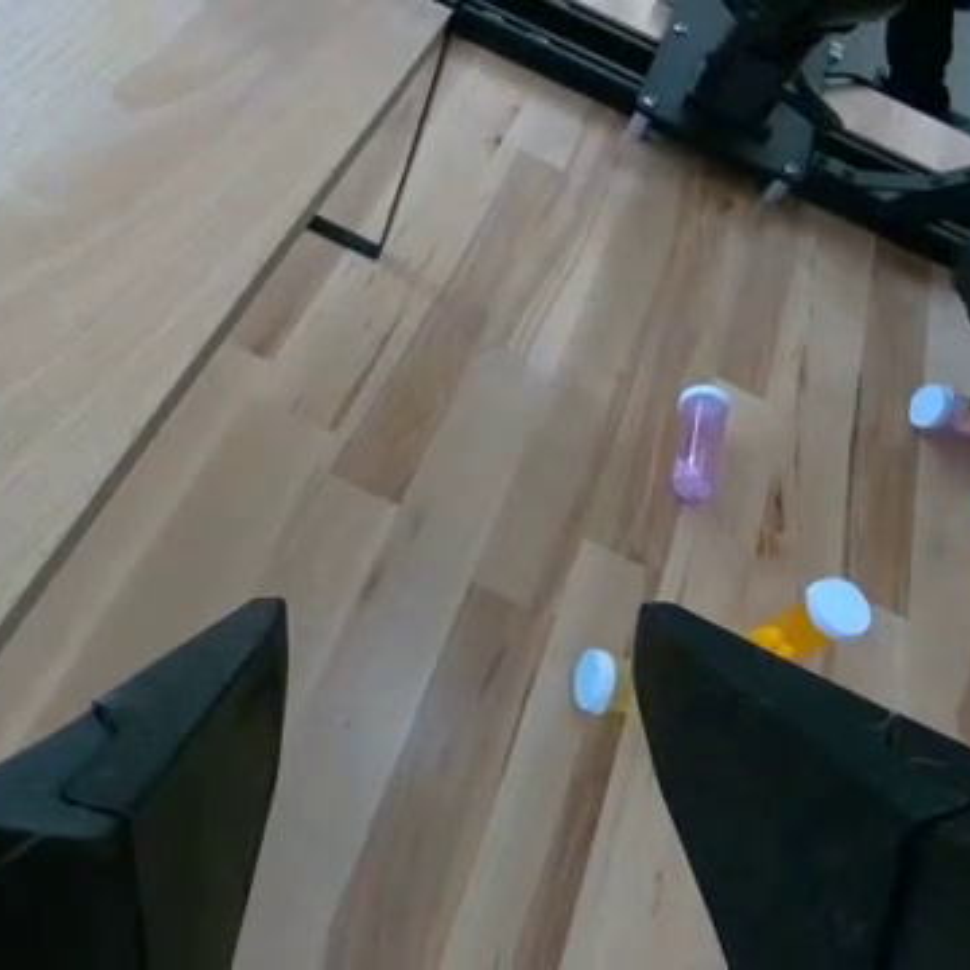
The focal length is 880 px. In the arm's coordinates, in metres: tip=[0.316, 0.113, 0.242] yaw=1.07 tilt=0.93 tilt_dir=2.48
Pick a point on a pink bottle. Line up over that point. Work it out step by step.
Pink bottle: at (696, 480)
Spot straight below the gripper: (276, 908)
Gap right in the picture ~ 0.200 m
Gap up in the picture ~ 0.206 m
Picture right, in the arm's axes = (cos(yaw), sin(yaw)) = (cos(1.07), sin(1.07)) = (0.480, 0.877)
Picture up, in the arm's axes = (-sin(yaw), cos(yaw)) = (-0.877, 0.480)
Move = gap right * picture right + gap up * picture up = 0.200 * (0.480, 0.877) + 0.206 * (-0.877, 0.480) = (-0.085, 0.274) m
Goal = tip + move = (0.316, 0.113) + (-0.085, 0.274) = (0.231, 0.387) m
Distance to move = sqrt((-0.085)**2 + 0.274**2) = 0.287 m
Lined up already (within 0.02 m)? 0.287 >= 0.02, so no
